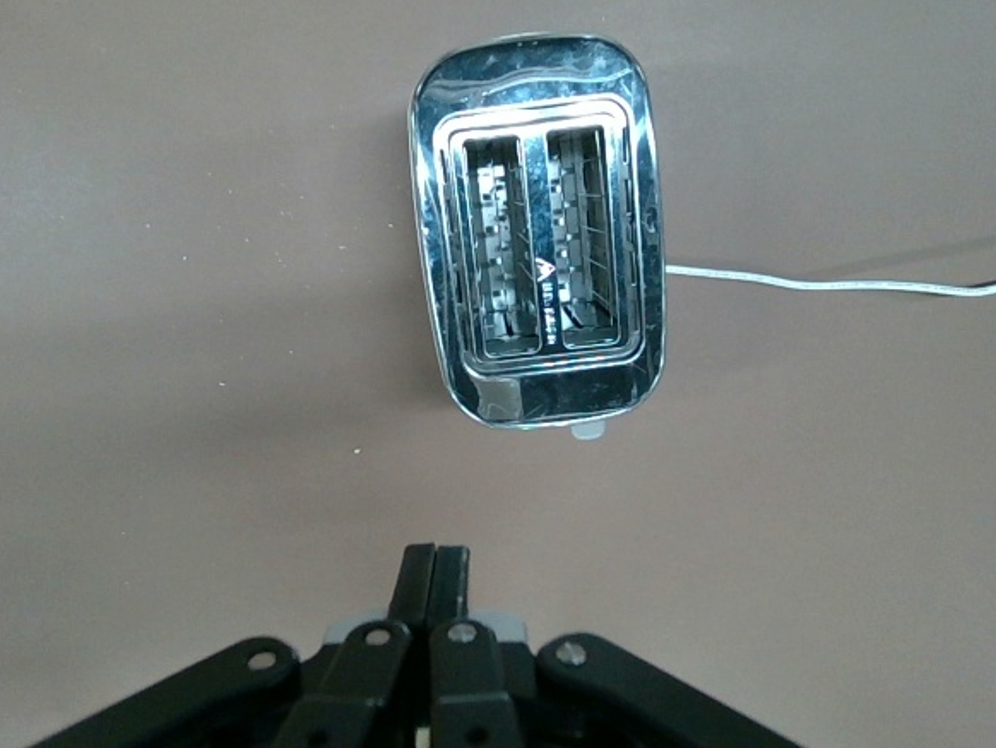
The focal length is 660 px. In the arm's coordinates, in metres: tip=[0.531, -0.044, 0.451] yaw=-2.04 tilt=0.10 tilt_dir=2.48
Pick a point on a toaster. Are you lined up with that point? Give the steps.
Toaster: at (536, 389)
Going straight down, the gripper lands at: (466, 342)
Error right in the image ≈ 0.046 m
Error up in the image ≈ -0.031 m
Image right, in the arm's axes = (cos(yaw), sin(yaw)) = (cos(-2.04), sin(-2.04)) = (-0.452, -0.892)
Image up, in the arm's axes = (-sin(yaw), cos(yaw)) = (0.892, -0.452)
Move = error right × image right + error up × image up = 0.046 × (-0.452, -0.892) + (-0.031) × (0.892, -0.452) = (-0.048, -0.027) m
New position = tip + move = (0.531, -0.044) + (-0.048, -0.027) = (0.483, -0.071) m
Distance to move = √((-0.048)² + (-0.027)²) = 0.055 m
Lined up (within 0.02 m)? 0.055 ≥ 0.02, so no
